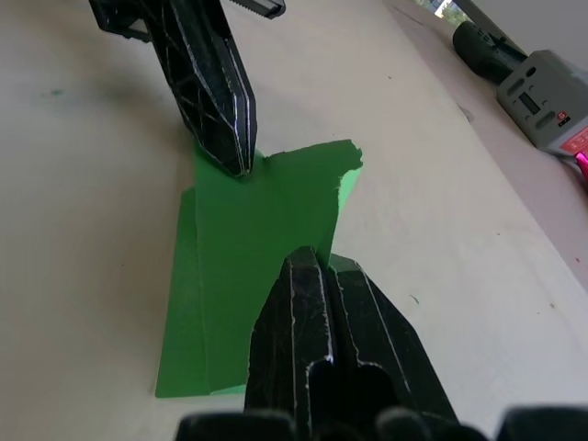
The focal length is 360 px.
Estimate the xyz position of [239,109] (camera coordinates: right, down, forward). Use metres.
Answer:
(-0.022, -0.043, 0.143)

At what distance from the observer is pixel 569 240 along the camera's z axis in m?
0.277

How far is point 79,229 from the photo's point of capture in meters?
0.113

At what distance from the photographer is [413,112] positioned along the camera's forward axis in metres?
0.284

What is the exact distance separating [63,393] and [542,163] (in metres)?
0.431

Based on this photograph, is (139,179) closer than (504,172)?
Yes

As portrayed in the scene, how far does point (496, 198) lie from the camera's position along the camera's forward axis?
0.258m

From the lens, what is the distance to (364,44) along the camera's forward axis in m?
0.324

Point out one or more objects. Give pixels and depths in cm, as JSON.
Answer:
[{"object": "sheet", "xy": [248, 239], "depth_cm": 13.3}]

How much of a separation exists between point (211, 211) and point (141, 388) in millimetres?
66

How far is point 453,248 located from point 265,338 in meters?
0.162

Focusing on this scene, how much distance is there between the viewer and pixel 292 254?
84 millimetres

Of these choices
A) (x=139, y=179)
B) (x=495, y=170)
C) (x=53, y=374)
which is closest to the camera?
(x=53, y=374)

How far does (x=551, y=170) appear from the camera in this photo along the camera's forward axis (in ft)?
1.204

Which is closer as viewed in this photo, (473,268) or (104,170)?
(104,170)

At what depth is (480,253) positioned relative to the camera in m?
0.206

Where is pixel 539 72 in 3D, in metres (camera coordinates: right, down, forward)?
(0.272, -0.161, 0.392)

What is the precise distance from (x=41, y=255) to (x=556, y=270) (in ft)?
0.920
